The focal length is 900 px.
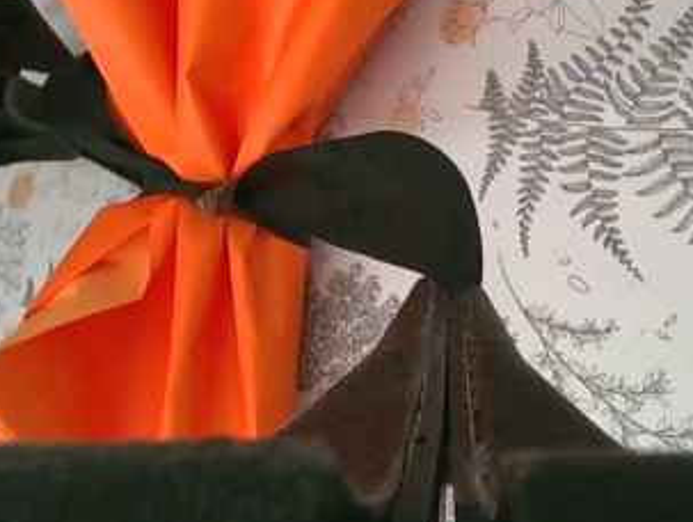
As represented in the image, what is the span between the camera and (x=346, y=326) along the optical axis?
1.182 ft

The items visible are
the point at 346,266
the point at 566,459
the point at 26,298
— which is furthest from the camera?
the point at 26,298

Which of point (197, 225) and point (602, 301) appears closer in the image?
point (602, 301)

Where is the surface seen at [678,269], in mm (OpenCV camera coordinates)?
(105, 3, 276)

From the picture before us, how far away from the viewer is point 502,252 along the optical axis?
318 millimetres

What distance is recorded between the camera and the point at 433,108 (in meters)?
0.343

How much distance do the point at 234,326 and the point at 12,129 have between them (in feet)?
0.439

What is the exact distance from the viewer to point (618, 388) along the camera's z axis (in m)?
0.287

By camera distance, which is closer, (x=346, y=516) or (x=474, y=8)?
(x=346, y=516)

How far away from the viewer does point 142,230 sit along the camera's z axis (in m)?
0.343

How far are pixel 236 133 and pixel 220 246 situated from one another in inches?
1.64

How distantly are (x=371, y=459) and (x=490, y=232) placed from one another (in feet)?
0.819

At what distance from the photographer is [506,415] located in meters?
0.089

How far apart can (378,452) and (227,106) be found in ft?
0.869

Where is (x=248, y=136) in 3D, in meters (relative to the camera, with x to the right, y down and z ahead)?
(-0.035, -0.045, 0.328)

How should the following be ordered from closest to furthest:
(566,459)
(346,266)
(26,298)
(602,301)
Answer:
(566,459) → (602,301) → (346,266) → (26,298)

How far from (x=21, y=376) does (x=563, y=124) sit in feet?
0.664

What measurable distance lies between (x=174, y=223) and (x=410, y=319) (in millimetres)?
229

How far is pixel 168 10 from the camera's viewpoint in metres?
0.334

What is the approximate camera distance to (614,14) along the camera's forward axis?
298 millimetres

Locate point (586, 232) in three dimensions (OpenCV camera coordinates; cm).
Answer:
(8.1, -1.0, 29.8)

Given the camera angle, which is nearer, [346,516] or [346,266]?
[346,516]

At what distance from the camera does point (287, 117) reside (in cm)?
32.3
